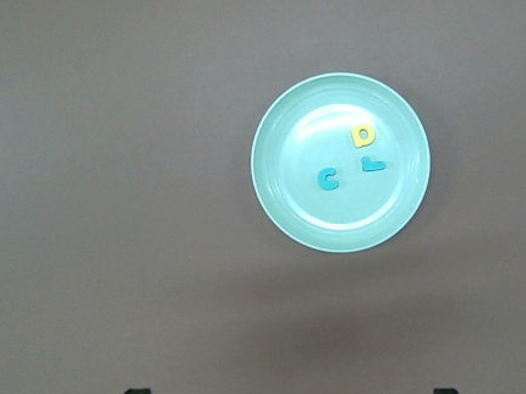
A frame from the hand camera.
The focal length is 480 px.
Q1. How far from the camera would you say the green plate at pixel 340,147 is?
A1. approx. 0.540 meters

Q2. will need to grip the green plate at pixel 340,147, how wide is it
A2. approx. 0.198 meters

